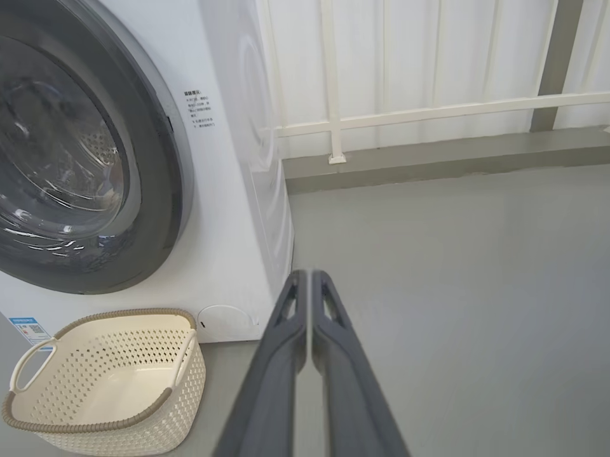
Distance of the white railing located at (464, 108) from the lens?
117.6 cm
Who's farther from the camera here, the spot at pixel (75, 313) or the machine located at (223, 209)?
the spot at pixel (75, 313)
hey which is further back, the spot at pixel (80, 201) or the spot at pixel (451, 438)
the spot at pixel (80, 201)
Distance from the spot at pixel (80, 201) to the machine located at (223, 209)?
31.3 cm
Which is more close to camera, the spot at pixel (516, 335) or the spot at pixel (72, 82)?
the spot at pixel (72, 82)
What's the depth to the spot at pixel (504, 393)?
49.6 cm
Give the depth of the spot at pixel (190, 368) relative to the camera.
48.4 cm
